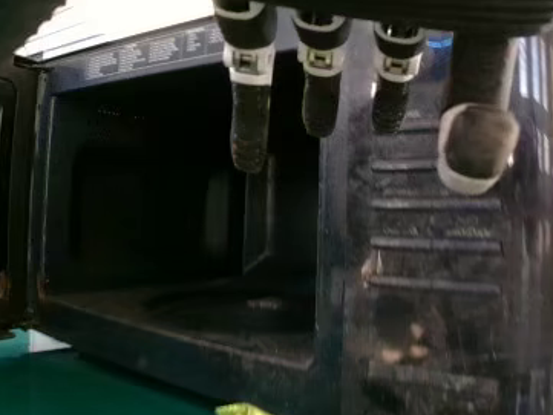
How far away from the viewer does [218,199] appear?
697 mm

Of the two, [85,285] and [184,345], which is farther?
[85,285]

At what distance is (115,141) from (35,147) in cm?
8.7

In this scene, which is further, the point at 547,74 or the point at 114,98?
the point at 114,98

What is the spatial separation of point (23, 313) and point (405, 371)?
1.215ft

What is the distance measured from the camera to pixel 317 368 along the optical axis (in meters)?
0.303

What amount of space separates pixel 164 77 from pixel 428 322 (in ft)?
0.897

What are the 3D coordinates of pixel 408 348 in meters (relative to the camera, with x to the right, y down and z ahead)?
(0.058, 0.065, 0.253)

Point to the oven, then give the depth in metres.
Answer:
[452,319], 0.239 metres

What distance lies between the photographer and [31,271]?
49.8cm

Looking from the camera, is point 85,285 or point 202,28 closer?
point 202,28

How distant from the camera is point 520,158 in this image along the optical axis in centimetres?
22.0

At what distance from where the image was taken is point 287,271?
0.698m

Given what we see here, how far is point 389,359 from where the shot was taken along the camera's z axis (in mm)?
258

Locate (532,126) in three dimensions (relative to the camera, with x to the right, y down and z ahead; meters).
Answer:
(0.105, -0.033, 0.217)

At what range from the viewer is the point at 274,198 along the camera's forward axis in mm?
714

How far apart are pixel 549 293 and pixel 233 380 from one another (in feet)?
0.674

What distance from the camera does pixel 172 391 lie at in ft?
1.377
